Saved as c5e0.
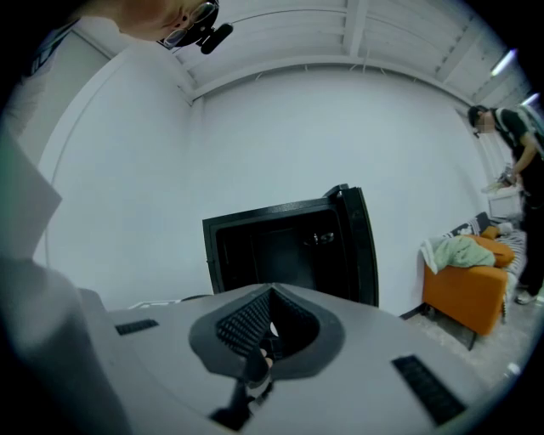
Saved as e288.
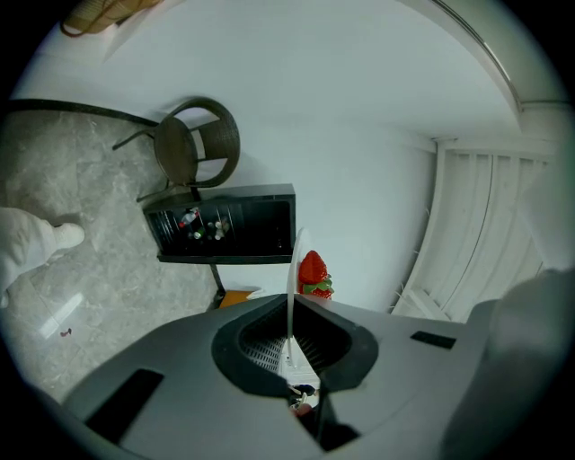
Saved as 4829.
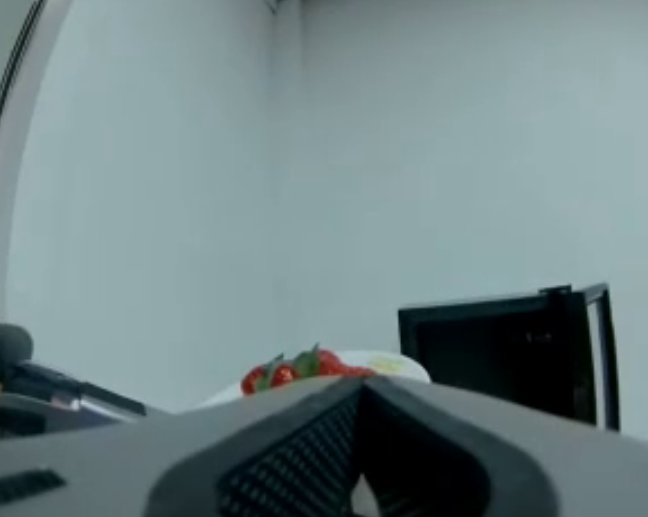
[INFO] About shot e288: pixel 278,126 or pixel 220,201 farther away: Pixel 278,126
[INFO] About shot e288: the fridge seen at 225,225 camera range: 1020 mm
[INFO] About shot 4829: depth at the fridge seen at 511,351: 737 mm
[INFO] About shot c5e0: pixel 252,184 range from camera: 947 mm
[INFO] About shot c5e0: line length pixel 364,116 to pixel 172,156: 1801 mm
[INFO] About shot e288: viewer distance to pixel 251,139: 1055 mm
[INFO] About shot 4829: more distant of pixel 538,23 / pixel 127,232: Pixel 538,23
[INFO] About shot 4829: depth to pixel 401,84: 1411 mm
